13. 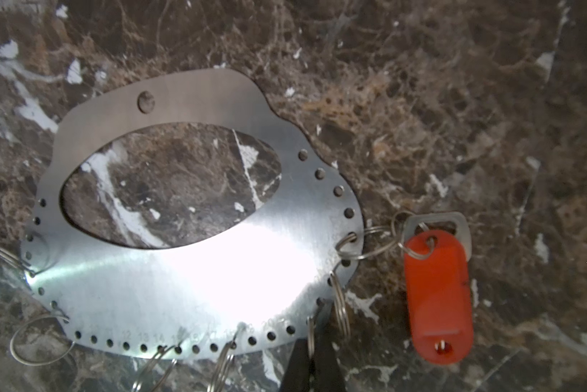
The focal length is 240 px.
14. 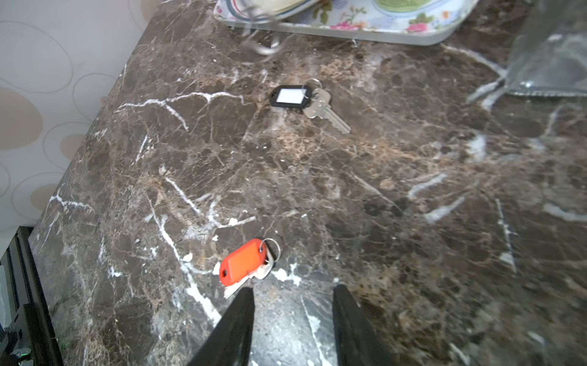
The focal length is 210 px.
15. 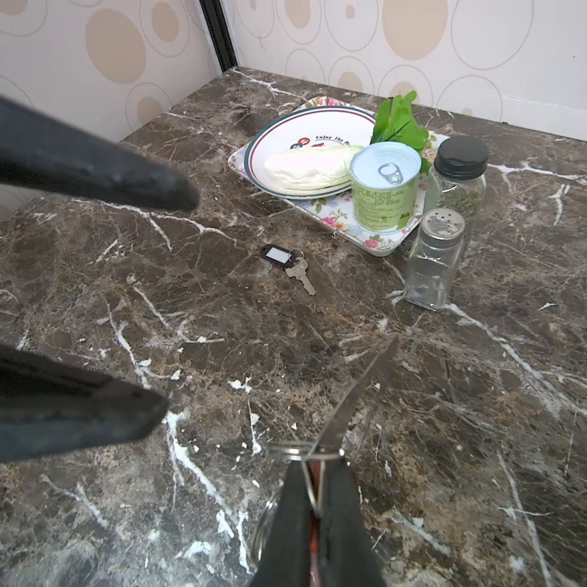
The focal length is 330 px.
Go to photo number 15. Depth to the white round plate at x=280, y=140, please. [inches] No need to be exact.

around 20 in

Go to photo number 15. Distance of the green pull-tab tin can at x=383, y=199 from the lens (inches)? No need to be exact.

around 13 in

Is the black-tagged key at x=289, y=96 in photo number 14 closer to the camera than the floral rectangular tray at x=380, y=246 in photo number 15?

yes

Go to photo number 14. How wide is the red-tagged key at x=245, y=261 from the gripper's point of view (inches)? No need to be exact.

around 1 in

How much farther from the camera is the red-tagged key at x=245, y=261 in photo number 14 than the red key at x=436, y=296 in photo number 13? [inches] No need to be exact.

3 in

